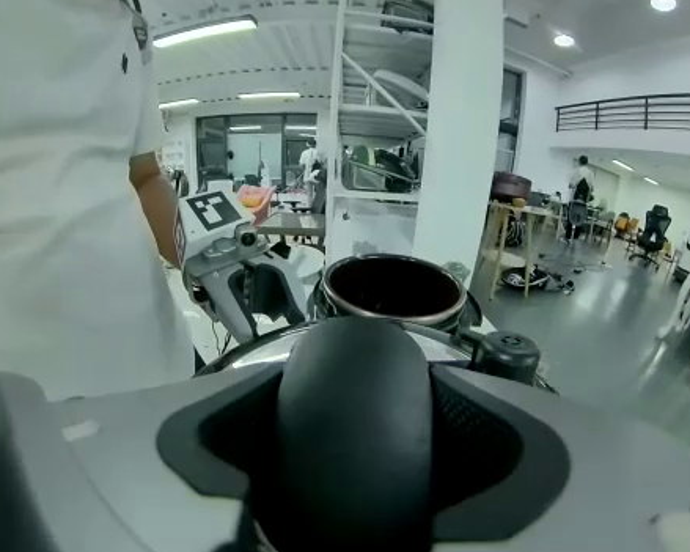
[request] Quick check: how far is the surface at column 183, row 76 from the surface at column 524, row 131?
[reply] 8.40 m.
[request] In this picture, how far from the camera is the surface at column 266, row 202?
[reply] 3.05 m.
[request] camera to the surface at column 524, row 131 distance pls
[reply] 4.91 m.
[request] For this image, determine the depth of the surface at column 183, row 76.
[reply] 3.13 m.
